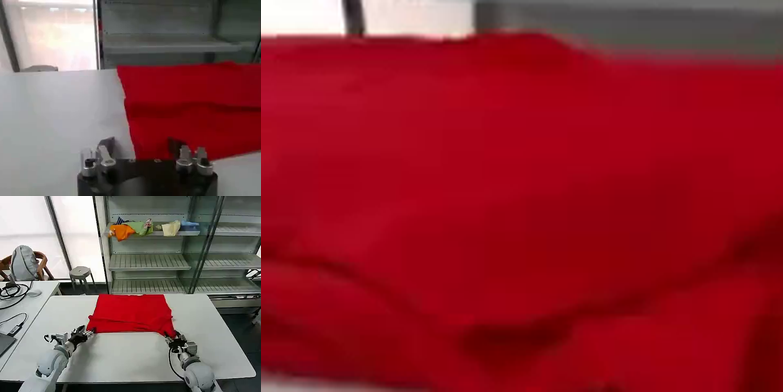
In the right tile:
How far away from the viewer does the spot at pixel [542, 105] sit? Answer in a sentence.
By my estimate, the spot at pixel [542, 105] is 46.9 centimeters from the camera.
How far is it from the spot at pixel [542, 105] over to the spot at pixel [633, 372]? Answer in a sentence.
The straight-line distance between the spot at pixel [542, 105] and the spot at pixel [633, 372] is 25.2 centimeters.
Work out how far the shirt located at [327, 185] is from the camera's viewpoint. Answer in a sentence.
The camera's distance to the shirt located at [327, 185] comes out to 39.1 centimeters.
